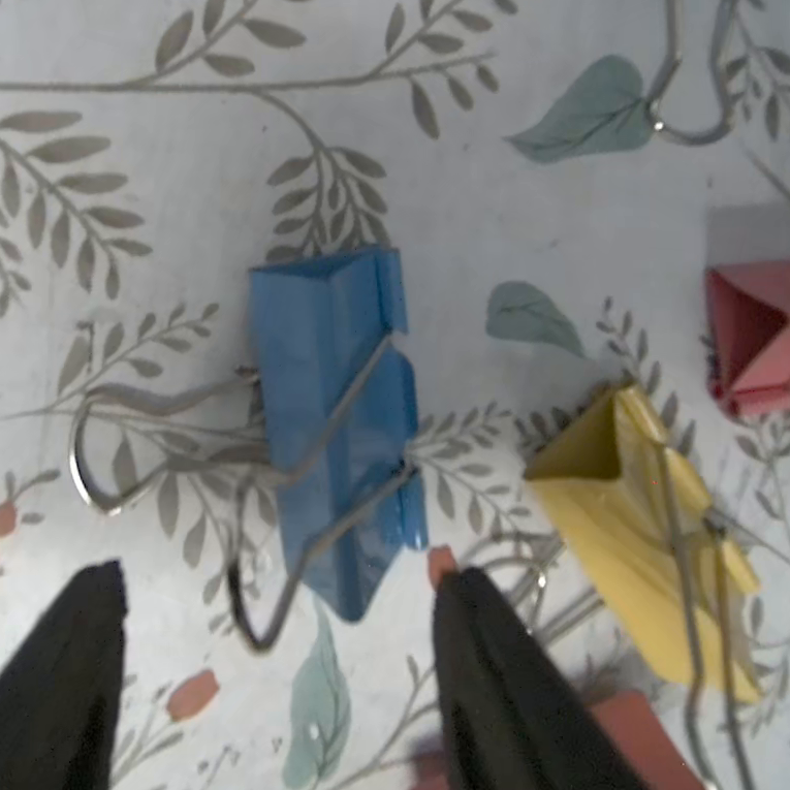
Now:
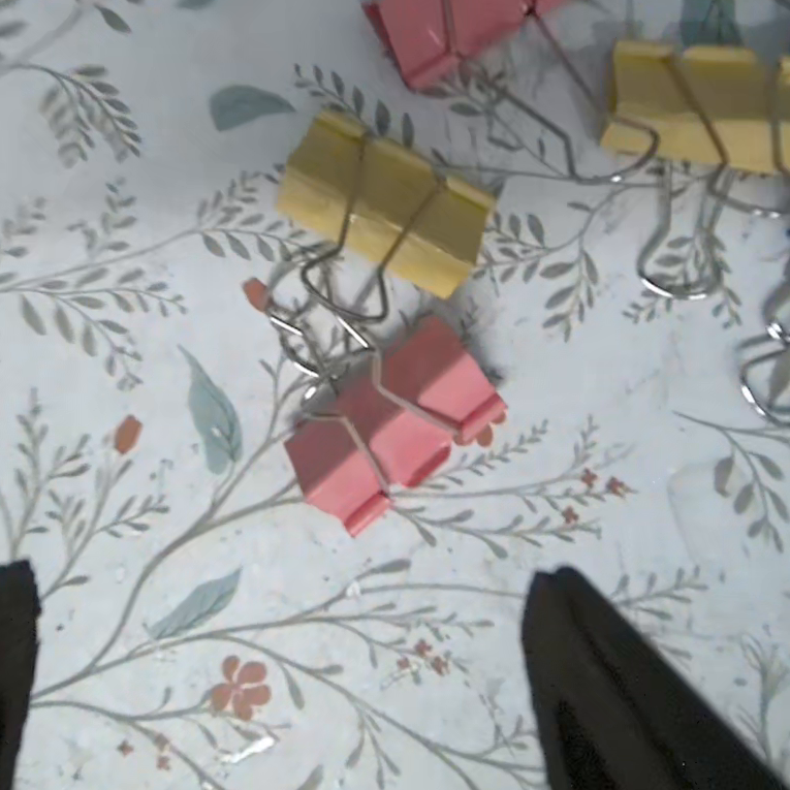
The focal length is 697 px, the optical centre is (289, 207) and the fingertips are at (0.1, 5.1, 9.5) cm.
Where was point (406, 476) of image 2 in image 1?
out of view
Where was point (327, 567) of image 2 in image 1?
out of view
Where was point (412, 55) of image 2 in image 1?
[763, 374]
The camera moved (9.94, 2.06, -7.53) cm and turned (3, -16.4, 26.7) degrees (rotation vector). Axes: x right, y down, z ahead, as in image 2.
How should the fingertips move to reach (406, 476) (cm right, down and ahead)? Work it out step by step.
Match in image 1: out of view, so can't triangulate
Depth by eye: about 17.4 cm
Right of the camera: about 2.9 cm
Down from the camera: about 6.3 cm
Offset = (right, down, depth) - fingertips = (2.9, 6.3, 17.4) - (0.1, 5.1, 9.5) = (2.8, 1.2, 7.9) cm
If I closed now, would that point be between the fingertips? no
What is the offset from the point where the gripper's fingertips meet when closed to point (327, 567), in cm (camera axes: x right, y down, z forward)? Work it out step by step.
Match in image 1: out of view, so can't triangulate
Depth by eye: about 18.4 cm
Right of the camera: about 1.0 cm
Down from the camera: about 8.9 cm
Offset = (right, down, depth) - fingertips = (1.0, 8.9, 18.4) - (0.1, 5.1, 9.5) = (0.9, 3.8, 8.9) cm
If I closed now, would that point be between the fingertips? no
